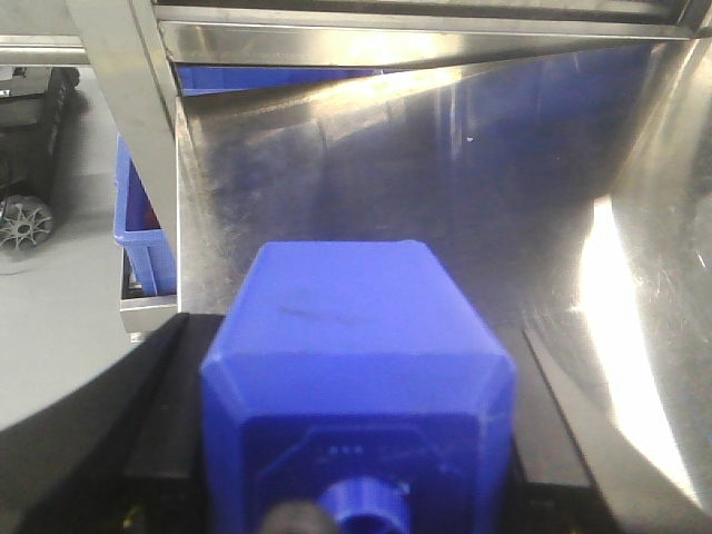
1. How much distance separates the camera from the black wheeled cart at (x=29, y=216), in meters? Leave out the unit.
1.332
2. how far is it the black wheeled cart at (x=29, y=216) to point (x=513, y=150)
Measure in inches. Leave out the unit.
48.7
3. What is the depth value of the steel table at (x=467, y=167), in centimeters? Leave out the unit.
47.1
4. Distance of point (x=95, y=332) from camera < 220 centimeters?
yes
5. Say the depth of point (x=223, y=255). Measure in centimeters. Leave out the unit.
40.7
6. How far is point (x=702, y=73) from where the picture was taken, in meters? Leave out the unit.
0.566
